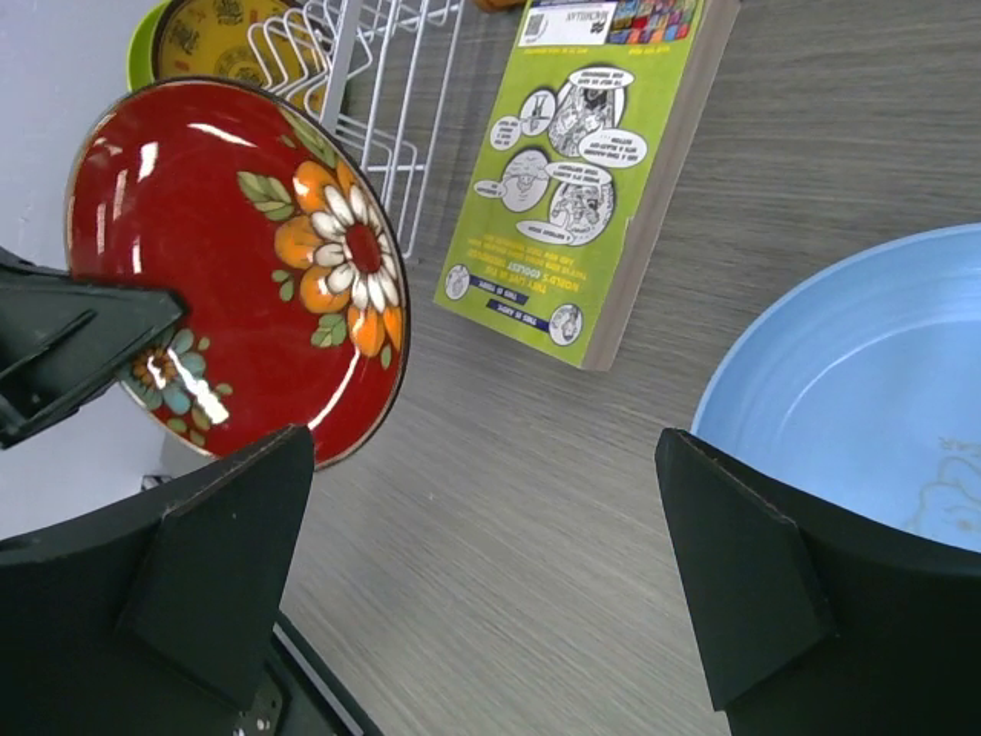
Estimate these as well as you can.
<question>Someone sharing the camera's viewpoint is told to glance toward the blue plate at pixel 859,384. With 12 o'clock straight ahead, should they glance nearer 3 o'clock or 9 o'clock?</question>
<answer>3 o'clock</answer>
<question>Would the horizontal pixel coordinate of the centre be larger than that of the red plate at pixel 247,269?</question>
<answer>Yes</answer>
